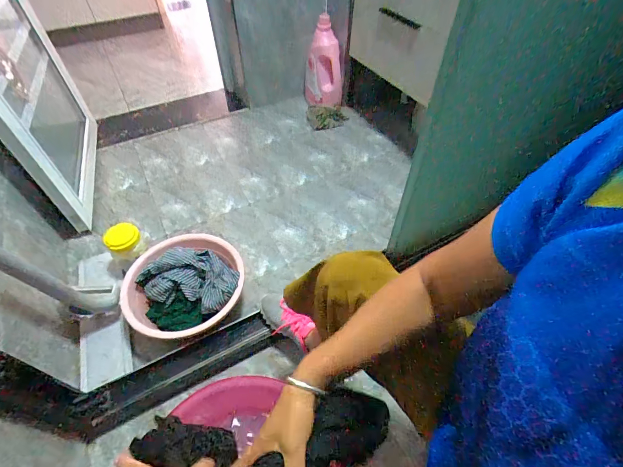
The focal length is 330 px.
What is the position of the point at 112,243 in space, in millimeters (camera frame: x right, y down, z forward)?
(-547, 27, 909)

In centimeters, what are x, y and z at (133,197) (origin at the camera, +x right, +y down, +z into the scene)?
(-64.0, -13.0, 119.3)

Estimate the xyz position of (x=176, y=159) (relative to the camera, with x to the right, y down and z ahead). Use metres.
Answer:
(-0.525, -0.287, 1.283)

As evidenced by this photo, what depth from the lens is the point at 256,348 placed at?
34.72 inches

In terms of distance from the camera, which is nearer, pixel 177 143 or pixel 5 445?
pixel 5 445

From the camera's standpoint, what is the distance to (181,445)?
43.4 centimetres

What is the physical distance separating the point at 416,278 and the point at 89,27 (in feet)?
4.98

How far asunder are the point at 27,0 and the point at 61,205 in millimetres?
722

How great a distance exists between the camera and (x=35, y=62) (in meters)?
1.16

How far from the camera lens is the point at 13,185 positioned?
0.90 metres

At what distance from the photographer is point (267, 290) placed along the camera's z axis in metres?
0.97

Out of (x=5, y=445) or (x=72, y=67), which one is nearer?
(x=5, y=445)

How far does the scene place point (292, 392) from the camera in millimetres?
386

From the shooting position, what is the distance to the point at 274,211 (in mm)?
1188

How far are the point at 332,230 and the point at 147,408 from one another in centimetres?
72.4

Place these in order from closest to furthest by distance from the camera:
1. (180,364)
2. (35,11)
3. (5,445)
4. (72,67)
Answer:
(5,445) < (180,364) < (35,11) < (72,67)

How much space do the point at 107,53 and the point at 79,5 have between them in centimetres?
24.5

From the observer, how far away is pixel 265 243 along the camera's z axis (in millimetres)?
1103

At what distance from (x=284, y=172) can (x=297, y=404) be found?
3.125ft

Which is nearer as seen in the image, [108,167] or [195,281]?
[195,281]

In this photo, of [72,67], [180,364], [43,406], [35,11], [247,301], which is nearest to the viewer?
[43,406]

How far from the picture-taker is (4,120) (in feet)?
2.67

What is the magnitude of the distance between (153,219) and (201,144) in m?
0.35
